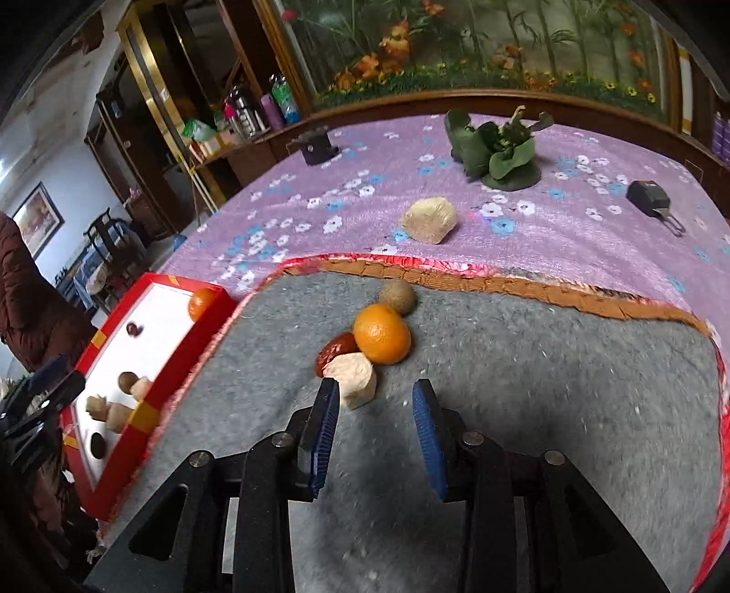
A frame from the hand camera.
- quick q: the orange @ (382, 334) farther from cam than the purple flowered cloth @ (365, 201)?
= nope
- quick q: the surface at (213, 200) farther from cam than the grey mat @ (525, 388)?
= yep
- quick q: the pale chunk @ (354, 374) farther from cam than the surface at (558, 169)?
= nope
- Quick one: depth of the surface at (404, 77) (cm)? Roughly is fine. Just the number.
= 92
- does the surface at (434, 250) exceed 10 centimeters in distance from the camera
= yep
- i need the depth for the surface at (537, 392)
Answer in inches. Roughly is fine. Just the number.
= 5
